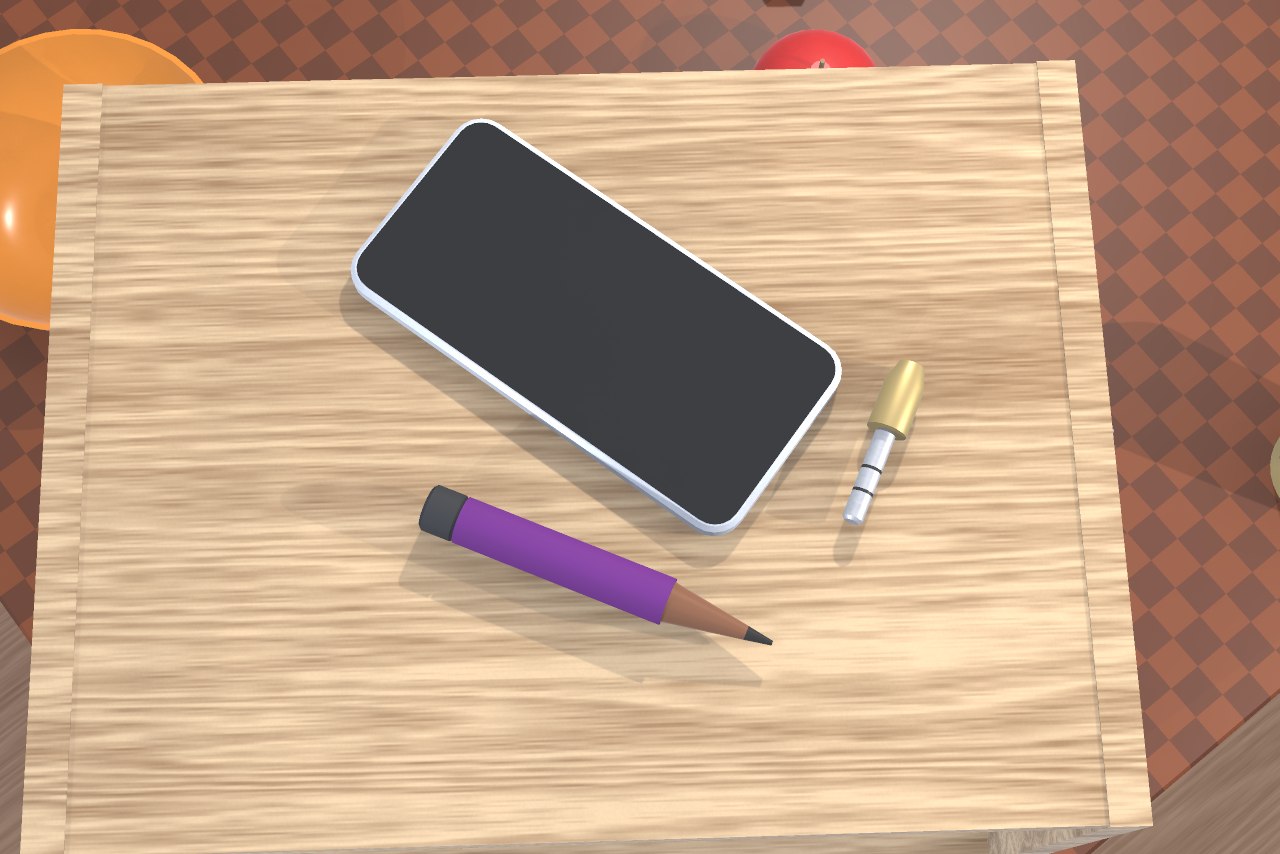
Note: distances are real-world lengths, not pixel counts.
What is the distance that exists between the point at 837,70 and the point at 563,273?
0.113 metres

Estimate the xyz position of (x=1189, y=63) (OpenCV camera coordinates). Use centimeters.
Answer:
(29.9, -19.8, 103.8)

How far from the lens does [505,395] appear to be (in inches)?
22.67

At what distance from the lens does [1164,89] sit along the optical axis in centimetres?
103.4

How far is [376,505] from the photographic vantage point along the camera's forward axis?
0.570 meters

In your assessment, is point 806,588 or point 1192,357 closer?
point 806,588

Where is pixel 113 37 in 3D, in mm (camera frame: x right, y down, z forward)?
(-270, -199, 977)

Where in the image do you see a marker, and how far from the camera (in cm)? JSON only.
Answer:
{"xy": [574, 564], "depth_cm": 55.1}

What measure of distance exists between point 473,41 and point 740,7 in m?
0.147

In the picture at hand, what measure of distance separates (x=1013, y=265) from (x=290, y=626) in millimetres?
246

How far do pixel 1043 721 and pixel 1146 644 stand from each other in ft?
1.376

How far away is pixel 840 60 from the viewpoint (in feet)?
3.170

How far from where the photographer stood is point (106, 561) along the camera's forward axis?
0.565 metres

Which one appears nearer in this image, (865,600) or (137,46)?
(865,600)

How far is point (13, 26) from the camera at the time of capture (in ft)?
3.406

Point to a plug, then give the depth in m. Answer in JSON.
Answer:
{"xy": [887, 429], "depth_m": 0.569}

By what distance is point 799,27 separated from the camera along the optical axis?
1.042 m

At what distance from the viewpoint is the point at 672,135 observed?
0.604 m

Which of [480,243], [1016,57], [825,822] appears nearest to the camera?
[825,822]
